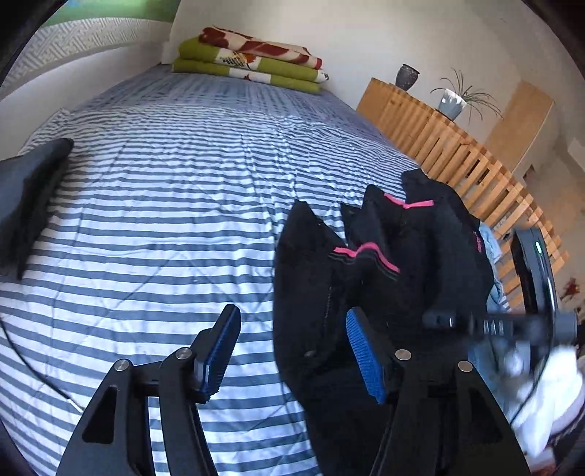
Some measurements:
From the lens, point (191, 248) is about 0.25 meters away.
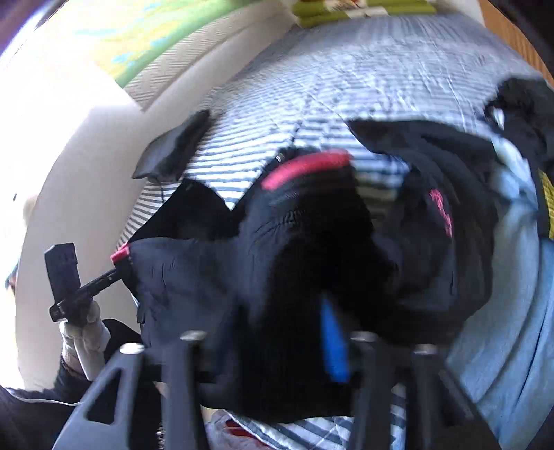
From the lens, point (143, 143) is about 0.70 meters away.
